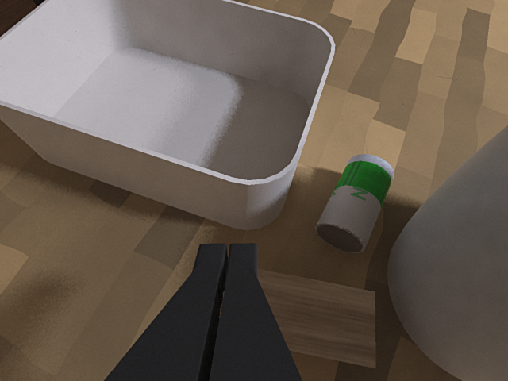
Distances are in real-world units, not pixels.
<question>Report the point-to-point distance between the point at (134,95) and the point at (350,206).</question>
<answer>20.3 cm</answer>
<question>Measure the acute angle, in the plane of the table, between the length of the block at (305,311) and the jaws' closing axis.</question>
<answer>11 degrees</answer>
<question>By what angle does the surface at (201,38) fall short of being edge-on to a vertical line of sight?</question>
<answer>0 degrees</answer>
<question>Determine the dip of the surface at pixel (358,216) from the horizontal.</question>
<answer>9 degrees</answer>
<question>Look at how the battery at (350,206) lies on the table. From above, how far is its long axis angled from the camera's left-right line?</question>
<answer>60 degrees</answer>
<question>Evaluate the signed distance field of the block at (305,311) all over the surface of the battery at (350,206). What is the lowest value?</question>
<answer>2.7 cm</answer>
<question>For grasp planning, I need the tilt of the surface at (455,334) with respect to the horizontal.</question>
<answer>84 degrees</answer>
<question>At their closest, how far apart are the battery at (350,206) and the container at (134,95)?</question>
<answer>2.6 cm</answer>
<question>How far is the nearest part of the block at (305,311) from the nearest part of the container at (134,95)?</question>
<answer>3.4 cm</answer>
